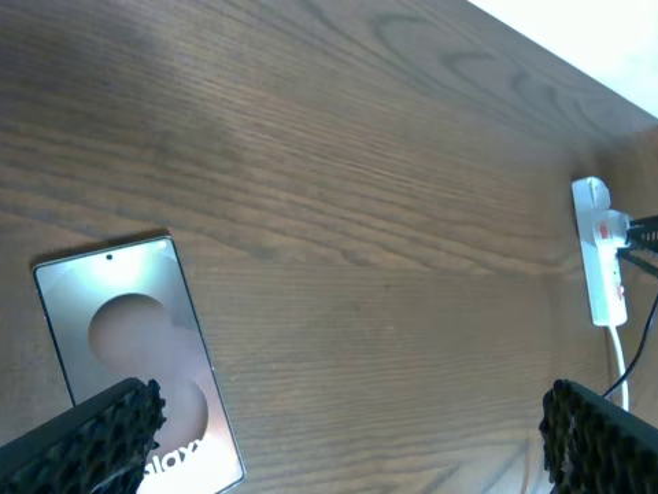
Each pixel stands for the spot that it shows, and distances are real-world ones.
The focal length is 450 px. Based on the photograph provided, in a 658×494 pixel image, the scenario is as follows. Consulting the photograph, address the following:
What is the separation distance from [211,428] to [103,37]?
0.261 meters

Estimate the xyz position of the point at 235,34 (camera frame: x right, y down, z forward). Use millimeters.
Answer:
(-73, -167, 354)

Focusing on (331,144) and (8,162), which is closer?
(8,162)

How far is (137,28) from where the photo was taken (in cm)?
31.1

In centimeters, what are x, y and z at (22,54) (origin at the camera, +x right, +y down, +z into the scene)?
(-18.0, -11.3, 27.0)

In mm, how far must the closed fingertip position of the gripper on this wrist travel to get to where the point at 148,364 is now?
208

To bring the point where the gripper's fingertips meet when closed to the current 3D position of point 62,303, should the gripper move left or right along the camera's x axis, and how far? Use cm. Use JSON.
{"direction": "left", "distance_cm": 15.0}

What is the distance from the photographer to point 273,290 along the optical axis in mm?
331

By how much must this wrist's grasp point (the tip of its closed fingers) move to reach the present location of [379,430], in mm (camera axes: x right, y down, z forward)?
(37, 115, 265)

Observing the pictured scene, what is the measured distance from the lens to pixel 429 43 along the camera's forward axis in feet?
1.622

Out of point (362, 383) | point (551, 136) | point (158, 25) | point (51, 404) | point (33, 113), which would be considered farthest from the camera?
point (551, 136)

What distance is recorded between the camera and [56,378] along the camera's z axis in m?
0.250

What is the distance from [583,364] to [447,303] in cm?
25.8

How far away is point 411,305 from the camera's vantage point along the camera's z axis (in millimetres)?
404

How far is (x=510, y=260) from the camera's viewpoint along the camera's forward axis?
1.647 ft

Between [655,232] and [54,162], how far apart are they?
600mm

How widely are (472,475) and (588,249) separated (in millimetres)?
357

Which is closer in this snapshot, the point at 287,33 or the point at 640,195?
the point at 287,33

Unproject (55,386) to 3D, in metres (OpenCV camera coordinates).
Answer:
(-0.148, 0.076, 0.249)

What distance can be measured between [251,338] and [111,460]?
23.2 cm

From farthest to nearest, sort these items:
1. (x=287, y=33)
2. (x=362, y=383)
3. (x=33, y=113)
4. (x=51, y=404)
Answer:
(x=287, y=33), (x=362, y=383), (x=33, y=113), (x=51, y=404)

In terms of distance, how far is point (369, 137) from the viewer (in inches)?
16.27

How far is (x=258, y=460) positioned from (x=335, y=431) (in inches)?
2.50

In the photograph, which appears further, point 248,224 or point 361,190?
point 361,190

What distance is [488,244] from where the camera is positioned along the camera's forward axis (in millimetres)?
486

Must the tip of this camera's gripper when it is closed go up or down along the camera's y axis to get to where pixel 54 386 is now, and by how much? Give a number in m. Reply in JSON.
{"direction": "down", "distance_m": 0.042}

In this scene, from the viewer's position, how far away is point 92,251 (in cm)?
27.1
